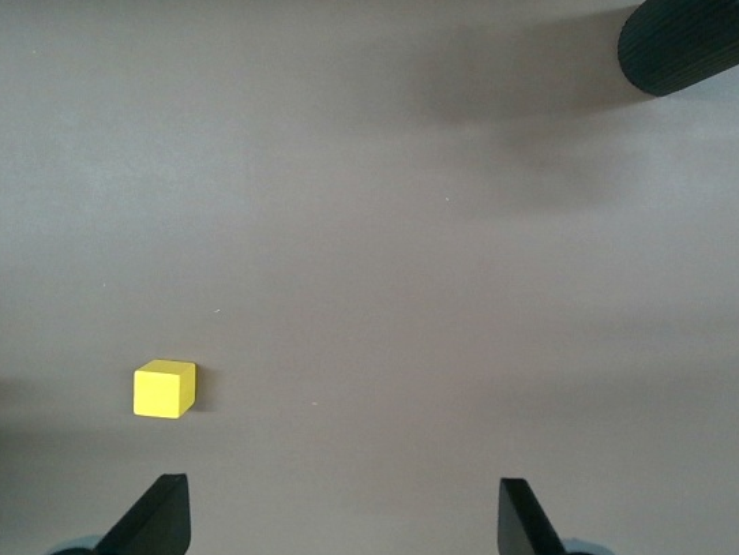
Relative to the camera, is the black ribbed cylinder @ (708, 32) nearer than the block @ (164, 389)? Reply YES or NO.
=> YES
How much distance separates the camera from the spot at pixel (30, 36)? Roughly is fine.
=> Approximately 58 cm.
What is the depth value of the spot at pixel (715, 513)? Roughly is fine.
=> Approximately 60 cm.
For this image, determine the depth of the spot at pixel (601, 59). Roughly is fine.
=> Roughly 55 cm.
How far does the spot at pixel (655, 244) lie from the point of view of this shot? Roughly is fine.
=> 57 cm.
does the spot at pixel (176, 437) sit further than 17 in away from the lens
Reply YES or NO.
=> YES
